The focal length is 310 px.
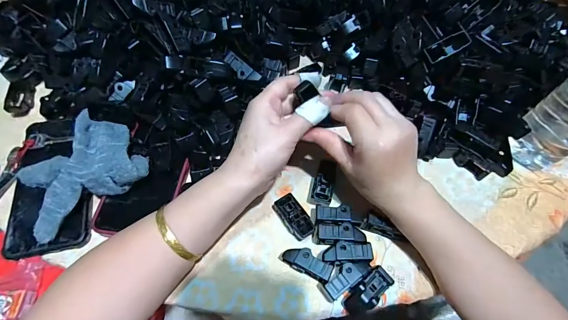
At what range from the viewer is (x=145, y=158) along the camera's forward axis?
1.095 feet

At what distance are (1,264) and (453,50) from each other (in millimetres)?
864

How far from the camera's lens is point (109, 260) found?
258 mm

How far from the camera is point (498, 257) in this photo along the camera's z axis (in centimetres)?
28.3

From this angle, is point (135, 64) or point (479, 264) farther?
point (135, 64)

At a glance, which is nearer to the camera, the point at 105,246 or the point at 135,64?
the point at 105,246

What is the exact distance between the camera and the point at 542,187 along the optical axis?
1.206 ft

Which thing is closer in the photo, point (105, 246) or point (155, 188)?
point (105, 246)

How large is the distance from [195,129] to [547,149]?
1.390 feet

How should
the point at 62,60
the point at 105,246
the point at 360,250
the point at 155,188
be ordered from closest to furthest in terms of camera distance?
the point at 105,246 < the point at 360,250 < the point at 155,188 < the point at 62,60

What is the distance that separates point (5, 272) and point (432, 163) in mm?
791

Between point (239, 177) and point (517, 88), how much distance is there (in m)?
0.380

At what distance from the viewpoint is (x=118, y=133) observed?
33.4 cm

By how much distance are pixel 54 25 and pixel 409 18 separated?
43.1cm

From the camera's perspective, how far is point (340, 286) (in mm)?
282

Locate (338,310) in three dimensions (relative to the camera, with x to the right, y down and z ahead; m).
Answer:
(0.051, 0.142, 0.294)

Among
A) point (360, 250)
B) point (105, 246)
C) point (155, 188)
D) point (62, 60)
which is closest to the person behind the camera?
point (105, 246)

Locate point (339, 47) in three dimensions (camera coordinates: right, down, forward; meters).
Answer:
(0.075, -0.152, 0.421)

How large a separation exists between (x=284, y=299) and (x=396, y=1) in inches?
14.78

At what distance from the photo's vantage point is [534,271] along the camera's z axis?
1101 mm

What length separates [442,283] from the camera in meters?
0.292

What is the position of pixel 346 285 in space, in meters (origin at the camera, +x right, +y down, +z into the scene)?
(0.056, 0.114, 0.282)

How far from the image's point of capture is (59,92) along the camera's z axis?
1.269 ft
